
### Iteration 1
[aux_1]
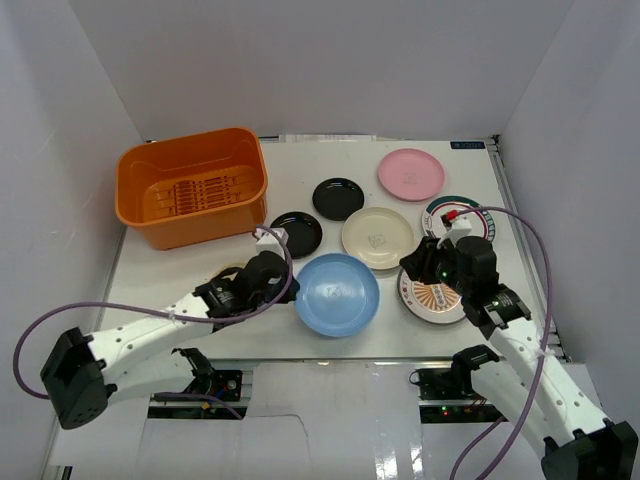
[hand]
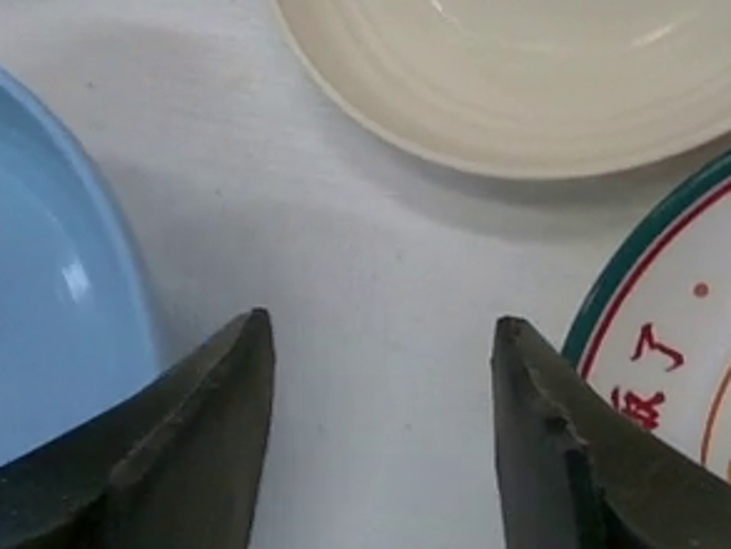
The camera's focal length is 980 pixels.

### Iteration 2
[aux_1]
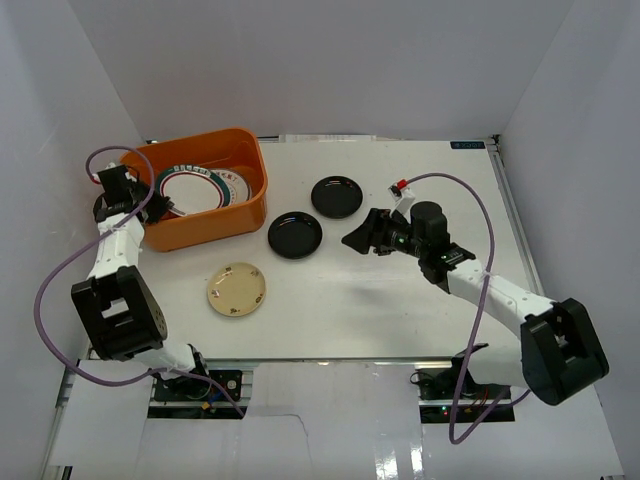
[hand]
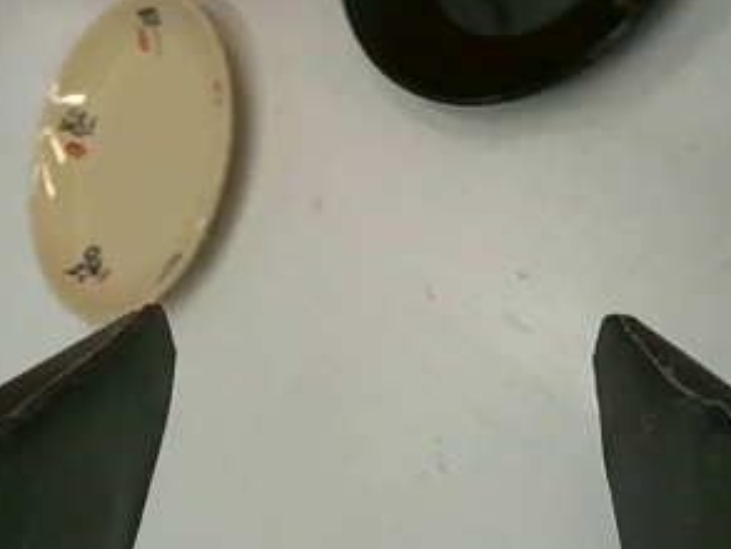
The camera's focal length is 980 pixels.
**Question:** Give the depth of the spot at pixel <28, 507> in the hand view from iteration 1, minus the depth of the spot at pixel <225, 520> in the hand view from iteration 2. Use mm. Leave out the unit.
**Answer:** -313

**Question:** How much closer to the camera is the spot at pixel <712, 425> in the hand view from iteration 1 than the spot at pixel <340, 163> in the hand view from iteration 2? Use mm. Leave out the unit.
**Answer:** 120

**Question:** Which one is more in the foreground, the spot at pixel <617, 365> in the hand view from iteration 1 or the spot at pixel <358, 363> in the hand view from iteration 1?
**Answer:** spot at pixel <617, 365> in the hand view from iteration 1

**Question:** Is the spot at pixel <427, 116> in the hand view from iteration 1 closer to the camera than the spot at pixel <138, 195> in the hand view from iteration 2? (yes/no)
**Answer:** Yes.

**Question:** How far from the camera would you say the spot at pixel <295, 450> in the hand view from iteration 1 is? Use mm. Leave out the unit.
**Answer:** 310

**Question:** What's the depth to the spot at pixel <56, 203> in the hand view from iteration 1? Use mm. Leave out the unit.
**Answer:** 247

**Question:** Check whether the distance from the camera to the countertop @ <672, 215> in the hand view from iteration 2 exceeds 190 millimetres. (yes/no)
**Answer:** Yes.

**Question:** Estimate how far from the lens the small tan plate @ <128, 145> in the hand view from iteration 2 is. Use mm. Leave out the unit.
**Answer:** 463

